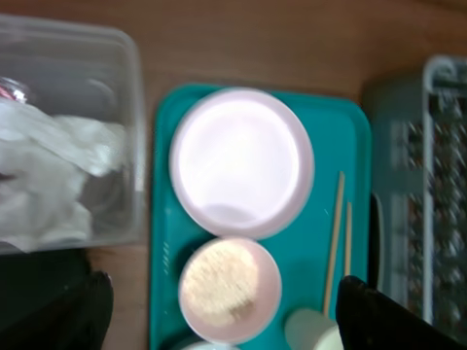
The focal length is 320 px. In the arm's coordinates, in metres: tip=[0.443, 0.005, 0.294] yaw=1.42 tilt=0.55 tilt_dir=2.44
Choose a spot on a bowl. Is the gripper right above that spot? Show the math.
Bowl: pixel (232, 326)
Going straight down, the gripper lands at: (148, 204)
Gap right in the image ~ 0.098 m
Gap up in the image ~ -0.144 m
Image right, in the arm's axes = (cos(yaw), sin(yaw)) = (cos(1.42), sin(1.42)) = (0.150, 0.989)
Image up, in the arm's axes = (-sin(yaw), cos(yaw)) = (-0.989, 0.150)
Move = gap right * image right + gap up * image up = 0.098 * (0.150, 0.989) + (-0.144) * (-0.989, 0.150) = (0.157, 0.075) m
Goal = tip + move = (0.443, 0.005) + (0.157, 0.075) = (0.600, 0.080) m
Length of the move = sqrt(0.157**2 + 0.075**2) = 0.174 m
Lined up (within 0.02 m)? 0.174 >= 0.02, so no
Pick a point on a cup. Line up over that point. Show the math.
Cup: pixel (312, 331)
Going straight down, the gripper lands at: (148, 204)
Gap right in the image ~ 0.191 m
Gap up in the image ~ -0.149 m
Image right, in the arm's axes = (cos(yaw), sin(yaw)) = (cos(1.42), sin(1.42)) = (0.150, 0.989)
Image up, in the arm's axes = (-sin(yaw), cos(yaw)) = (-0.989, 0.150)
Move = gap right * image right + gap up * image up = 0.191 * (0.150, 0.989) + (-0.149) * (-0.989, 0.150) = (0.176, 0.167) m
Goal = tip + move = (0.443, 0.005) + (0.176, 0.167) = (0.619, 0.172) m
Length of the move = sqrt(0.176**2 + 0.167**2) = 0.243 m
Already lined up (within 0.02 m)? 0.243 >= 0.02, so no
